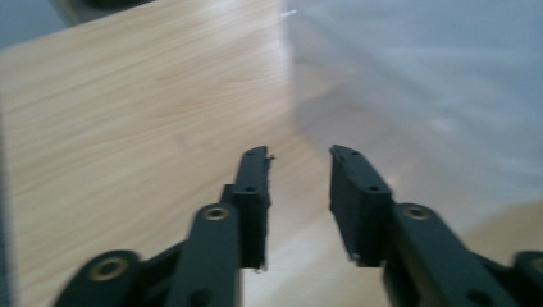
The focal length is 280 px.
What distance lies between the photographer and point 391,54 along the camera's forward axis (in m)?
0.327

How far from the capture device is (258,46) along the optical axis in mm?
344

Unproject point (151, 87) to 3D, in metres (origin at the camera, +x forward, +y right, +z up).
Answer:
(0.309, -0.134, 0.074)

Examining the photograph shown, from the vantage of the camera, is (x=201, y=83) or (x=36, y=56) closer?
(x=201, y=83)

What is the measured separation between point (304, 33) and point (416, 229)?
34.1cm

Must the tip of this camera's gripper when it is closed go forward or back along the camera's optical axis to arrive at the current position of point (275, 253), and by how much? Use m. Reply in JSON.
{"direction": "forward", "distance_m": 0.091}

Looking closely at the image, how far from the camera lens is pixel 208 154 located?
10.11 inches

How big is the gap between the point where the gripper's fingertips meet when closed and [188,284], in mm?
70

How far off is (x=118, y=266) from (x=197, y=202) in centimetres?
17.5

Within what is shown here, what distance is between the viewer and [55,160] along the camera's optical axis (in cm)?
25.7

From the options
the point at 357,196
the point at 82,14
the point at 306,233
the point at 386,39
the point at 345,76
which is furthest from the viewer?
the point at 82,14

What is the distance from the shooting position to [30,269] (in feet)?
0.672

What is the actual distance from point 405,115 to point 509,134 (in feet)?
0.300

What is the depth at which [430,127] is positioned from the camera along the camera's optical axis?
26.4 cm

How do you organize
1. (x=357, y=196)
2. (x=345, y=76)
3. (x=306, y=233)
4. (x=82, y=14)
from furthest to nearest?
(x=82, y=14), (x=345, y=76), (x=306, y=233), (x=357, y=196)

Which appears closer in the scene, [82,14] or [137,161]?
[137,161]

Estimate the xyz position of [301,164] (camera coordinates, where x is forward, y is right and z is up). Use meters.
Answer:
(0.247, 0.026, -0.009)

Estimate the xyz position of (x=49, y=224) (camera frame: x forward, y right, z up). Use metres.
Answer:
(0.223, -0.180, -0.057)

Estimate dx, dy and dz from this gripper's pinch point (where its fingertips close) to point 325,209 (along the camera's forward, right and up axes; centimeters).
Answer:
(10.9, 3.4, -3.7)

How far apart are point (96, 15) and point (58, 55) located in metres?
1.442

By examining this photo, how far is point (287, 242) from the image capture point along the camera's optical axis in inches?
8.22

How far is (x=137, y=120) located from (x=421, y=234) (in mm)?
283

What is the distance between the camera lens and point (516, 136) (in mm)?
253

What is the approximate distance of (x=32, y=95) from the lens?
1.010ft

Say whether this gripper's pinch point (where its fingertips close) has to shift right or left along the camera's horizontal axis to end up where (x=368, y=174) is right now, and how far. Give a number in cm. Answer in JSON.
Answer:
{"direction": "right", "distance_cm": 1.9}

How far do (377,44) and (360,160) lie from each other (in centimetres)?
30.2

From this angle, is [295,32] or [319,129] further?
[295,32]
